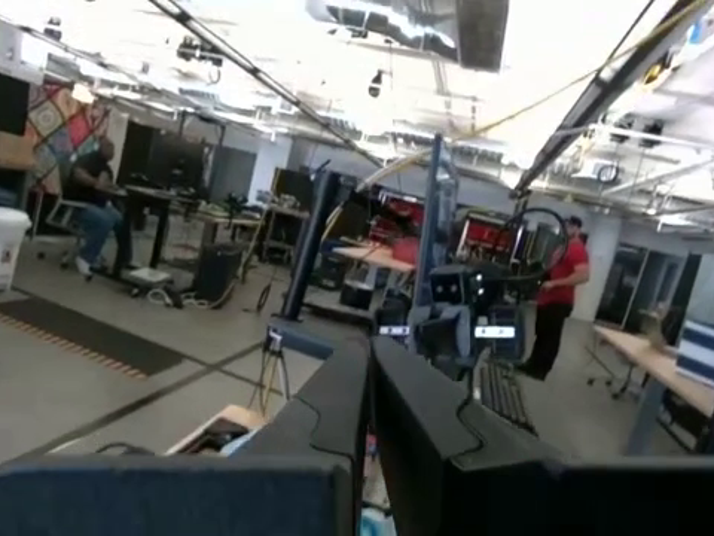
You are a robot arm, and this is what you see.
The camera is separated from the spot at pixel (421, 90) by 5.32 meters.
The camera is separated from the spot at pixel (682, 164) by 5.08 meters.
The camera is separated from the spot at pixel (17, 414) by 2.19 meters.
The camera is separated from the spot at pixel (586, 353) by 5.67 meters.
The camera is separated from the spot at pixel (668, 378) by 2.24 meters.
